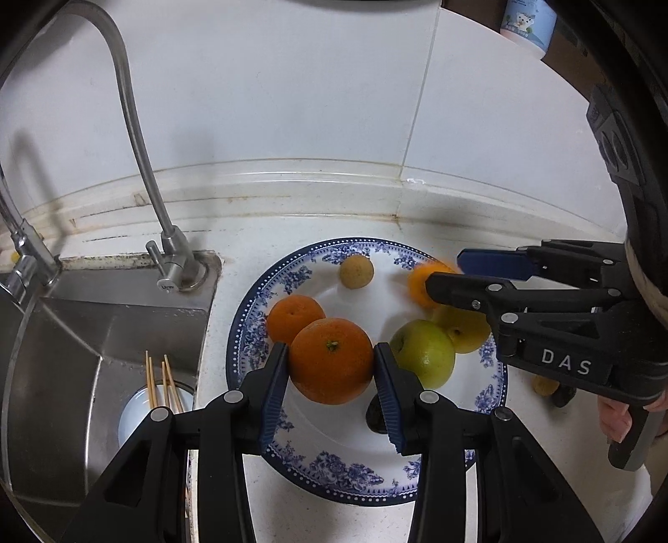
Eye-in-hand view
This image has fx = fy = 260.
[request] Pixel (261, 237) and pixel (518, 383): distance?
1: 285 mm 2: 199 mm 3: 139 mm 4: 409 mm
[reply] 1
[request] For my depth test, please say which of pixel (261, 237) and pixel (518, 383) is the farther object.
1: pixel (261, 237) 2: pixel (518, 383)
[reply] 1
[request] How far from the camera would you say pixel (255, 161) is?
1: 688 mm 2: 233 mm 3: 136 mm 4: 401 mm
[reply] 2
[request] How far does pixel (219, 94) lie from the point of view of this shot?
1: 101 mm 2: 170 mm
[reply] 2
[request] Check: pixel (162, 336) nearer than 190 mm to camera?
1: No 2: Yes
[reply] 1
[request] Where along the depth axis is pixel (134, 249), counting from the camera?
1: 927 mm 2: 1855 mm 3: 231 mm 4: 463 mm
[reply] 3
